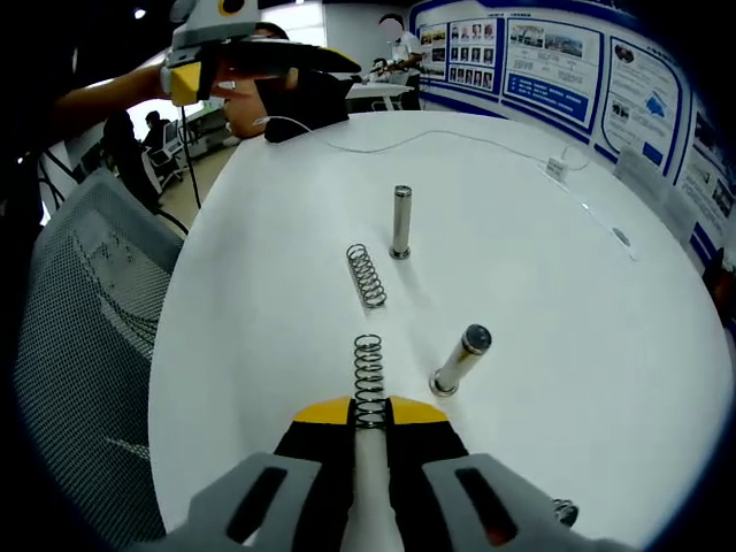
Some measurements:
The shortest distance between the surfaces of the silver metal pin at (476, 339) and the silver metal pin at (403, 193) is 3.8 inches.
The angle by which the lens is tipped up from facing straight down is 42°.
